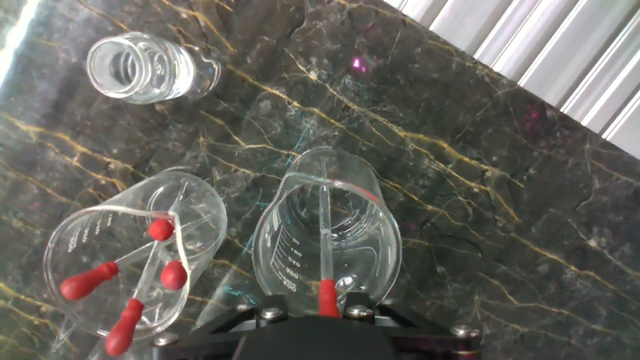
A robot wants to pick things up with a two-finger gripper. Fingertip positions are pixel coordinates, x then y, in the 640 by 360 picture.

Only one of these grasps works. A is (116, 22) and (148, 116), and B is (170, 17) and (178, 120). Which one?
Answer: A

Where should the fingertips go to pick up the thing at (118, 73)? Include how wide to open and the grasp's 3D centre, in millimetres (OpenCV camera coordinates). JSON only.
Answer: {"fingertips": [[140, 15], [145, 119]], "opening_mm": 65, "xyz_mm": [-116, -69, 293]}

